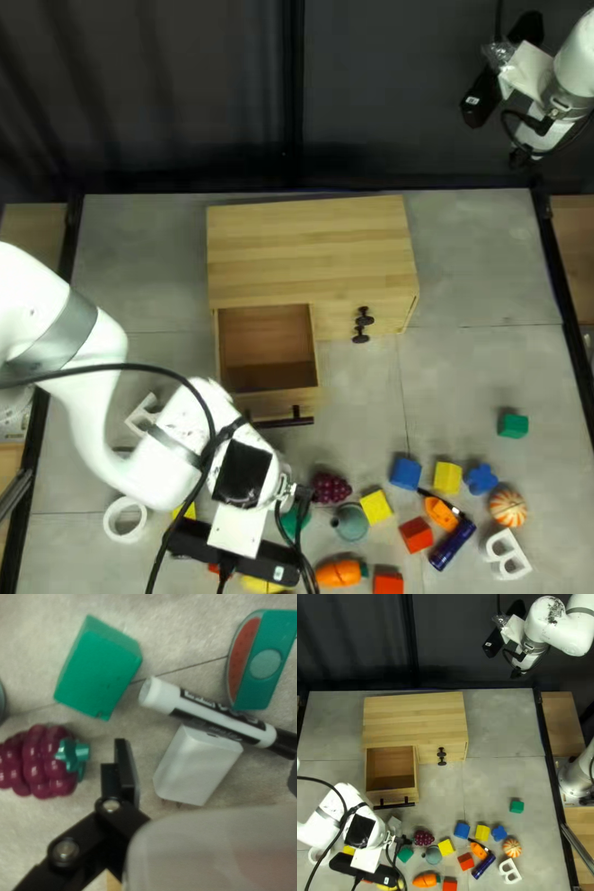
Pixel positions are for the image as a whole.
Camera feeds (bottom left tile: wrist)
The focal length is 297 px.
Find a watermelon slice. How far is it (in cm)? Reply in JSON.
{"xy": [269, 662], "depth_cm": 15.1}
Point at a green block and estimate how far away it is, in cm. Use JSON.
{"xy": [98, 668], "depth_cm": 14.4}
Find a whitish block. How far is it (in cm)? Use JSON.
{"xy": [194, 768], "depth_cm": 19.4}
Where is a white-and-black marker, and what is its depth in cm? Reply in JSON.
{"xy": [222, 718], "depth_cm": 18.0}
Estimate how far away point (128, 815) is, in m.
0.105
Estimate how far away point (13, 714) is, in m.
0.195
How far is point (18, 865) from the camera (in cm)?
29.7
